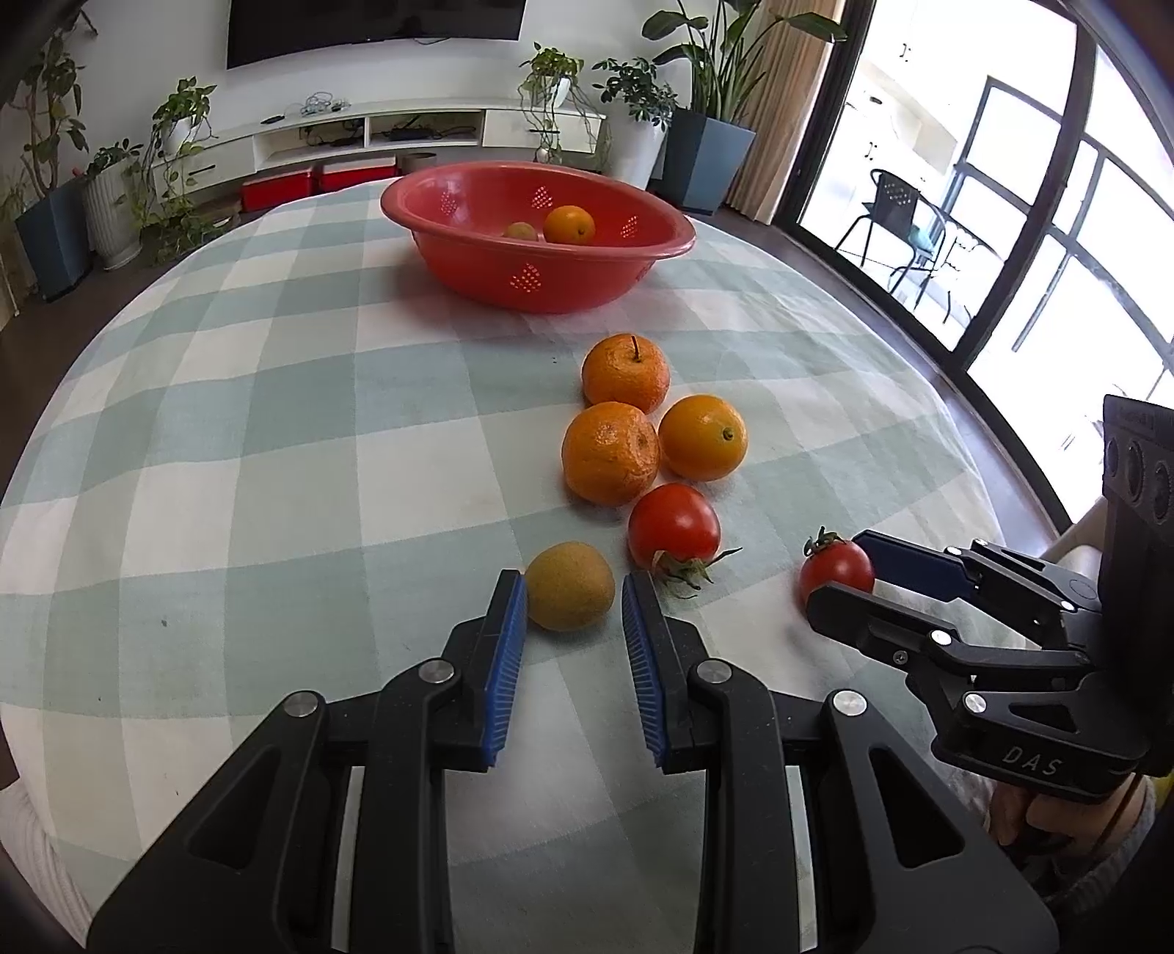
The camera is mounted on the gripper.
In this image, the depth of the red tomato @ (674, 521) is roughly 0.141 m.
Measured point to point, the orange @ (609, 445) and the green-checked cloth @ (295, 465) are 0.122 m apart.
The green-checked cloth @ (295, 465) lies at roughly 0.156 m from the camera.
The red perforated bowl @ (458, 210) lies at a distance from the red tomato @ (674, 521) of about 0.280 m.
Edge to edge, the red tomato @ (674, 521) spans 0.030 m.
